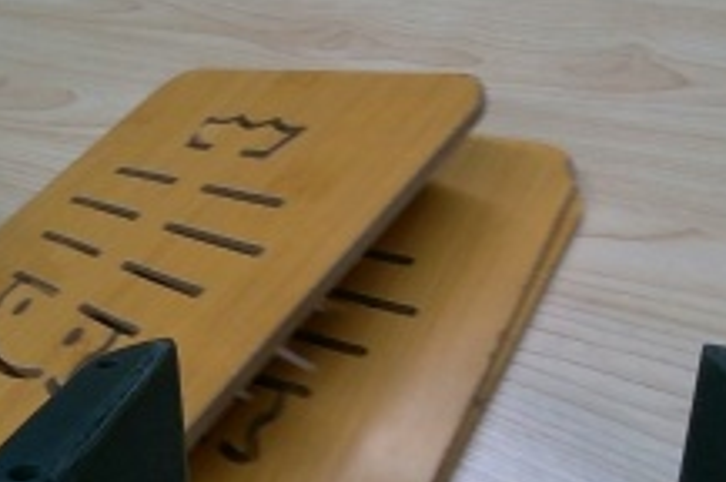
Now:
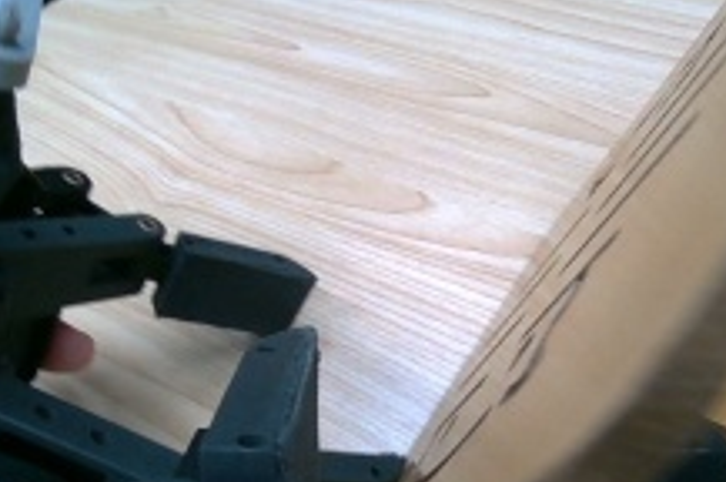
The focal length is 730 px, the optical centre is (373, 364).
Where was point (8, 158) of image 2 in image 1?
moved
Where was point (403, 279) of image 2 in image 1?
[40, 157]
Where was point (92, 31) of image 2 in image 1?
out of view
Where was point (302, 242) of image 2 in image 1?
out of view
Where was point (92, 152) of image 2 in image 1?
out of view
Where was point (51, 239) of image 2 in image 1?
out of view
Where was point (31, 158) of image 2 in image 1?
out of view
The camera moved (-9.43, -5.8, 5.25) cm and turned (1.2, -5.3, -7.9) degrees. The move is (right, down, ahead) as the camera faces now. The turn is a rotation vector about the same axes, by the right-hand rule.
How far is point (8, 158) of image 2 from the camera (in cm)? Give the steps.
In image 1: it moved, so can't triangulate
Depth ~ 9.9 cm
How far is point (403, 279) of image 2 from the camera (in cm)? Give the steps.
In image 1: (40, 157)
Lens distortion: small
With the camera's turn undone = (40, 157) rotated by (-1.2, 5.3, 7.9) degrees = (149, 143)
Disparity in x = 149 - 403 = -254 px
Pixels from centre = 149 - 373 = -224 px
Depth = (focal length * move right - pixels from centre * move ahead) / disparity = (730 * (-9.43) - (-224) * 5.25) / (-254) = (-6883.9 - (-1176)) / (-254) = -5707.9 / (-254) = 22.5 cm
